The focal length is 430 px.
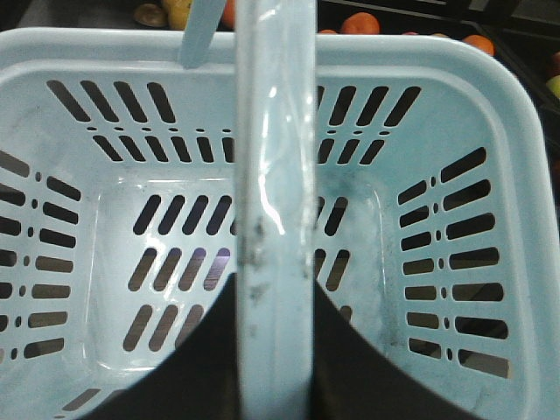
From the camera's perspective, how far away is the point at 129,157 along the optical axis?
31.0cm

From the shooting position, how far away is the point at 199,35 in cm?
18.2

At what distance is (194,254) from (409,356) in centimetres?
16.3

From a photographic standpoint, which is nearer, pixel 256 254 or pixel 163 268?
pixel 256 254

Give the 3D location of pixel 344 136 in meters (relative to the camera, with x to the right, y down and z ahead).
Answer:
(0.049, -0.036, 0.280)

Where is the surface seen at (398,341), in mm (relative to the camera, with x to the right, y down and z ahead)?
(89, 102, 298)

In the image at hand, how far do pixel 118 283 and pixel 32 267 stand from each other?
0.217 feet

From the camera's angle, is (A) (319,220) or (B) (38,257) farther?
(A) (319,220)

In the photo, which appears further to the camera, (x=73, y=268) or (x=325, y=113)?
(x=73, y=268)

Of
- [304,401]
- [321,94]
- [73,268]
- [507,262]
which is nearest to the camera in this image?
[304,401]

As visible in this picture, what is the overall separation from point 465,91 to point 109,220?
0.818 ft

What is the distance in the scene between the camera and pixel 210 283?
31.9 centimetres

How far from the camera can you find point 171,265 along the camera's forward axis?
0.319m

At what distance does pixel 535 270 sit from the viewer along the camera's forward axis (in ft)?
0.625

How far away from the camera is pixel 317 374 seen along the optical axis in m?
0.071

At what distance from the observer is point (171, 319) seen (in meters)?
0.309

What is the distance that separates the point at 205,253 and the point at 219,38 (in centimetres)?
17.3

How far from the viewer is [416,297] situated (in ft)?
0.950

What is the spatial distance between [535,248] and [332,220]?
0.510ft

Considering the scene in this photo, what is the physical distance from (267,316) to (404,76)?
17.3 centimetres

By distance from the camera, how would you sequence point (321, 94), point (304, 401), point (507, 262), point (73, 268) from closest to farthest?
point (304, 401), point (507, 262), point (321, 94), point (73, 268)

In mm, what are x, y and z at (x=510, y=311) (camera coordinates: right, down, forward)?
(111, 54, 200)

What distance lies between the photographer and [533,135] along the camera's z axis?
0.195 metres
